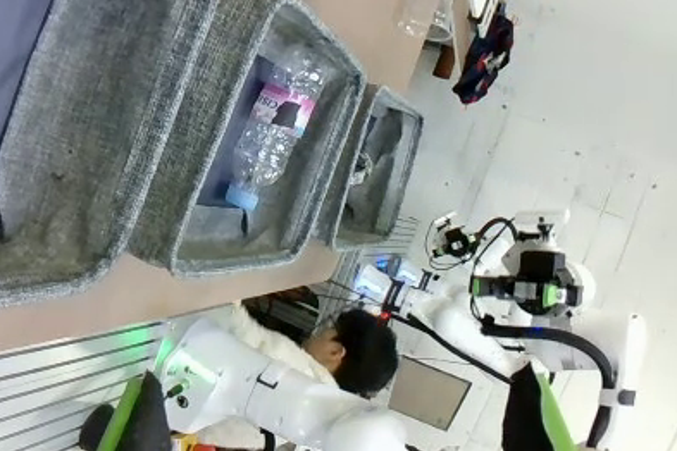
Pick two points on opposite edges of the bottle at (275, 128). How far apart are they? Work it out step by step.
True size ≈ 5.1 cm
Opposite edges: (250, 117), (297, 139)
Apparent size = √((297 - 250)² + (139 - 117)²) = 52 px
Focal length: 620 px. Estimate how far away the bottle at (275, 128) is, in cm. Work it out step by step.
Distance from the camera = focal length × true size / apparent size = 620 × 5.1 / 52 = 60.8 cm
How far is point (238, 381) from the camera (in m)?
0.967
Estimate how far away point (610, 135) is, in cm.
336.1
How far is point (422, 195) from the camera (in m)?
3.727
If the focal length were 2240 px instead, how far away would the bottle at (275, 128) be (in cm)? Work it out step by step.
Distance from the camera = focal length × true size / apparent size = 2240 × 5.1 / 52 = 219.7 cm
